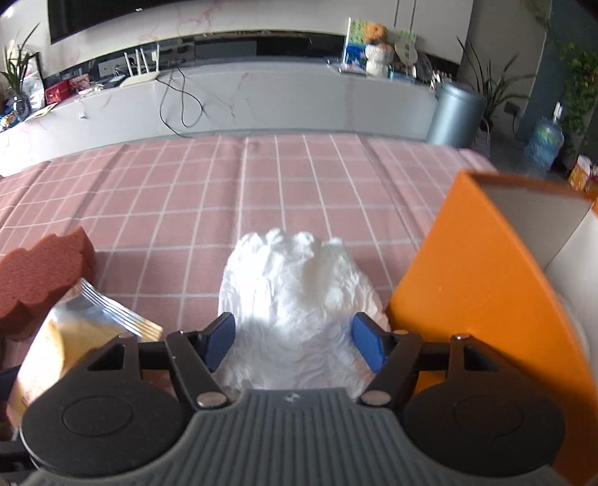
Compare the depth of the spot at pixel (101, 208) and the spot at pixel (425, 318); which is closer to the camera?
The spot at pixel (425, 318) is in front.

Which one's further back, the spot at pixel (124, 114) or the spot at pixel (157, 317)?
I think the spot at pixel (124, 114).

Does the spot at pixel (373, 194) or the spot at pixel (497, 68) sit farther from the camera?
The spot at pixel (497, 68) is more distant.

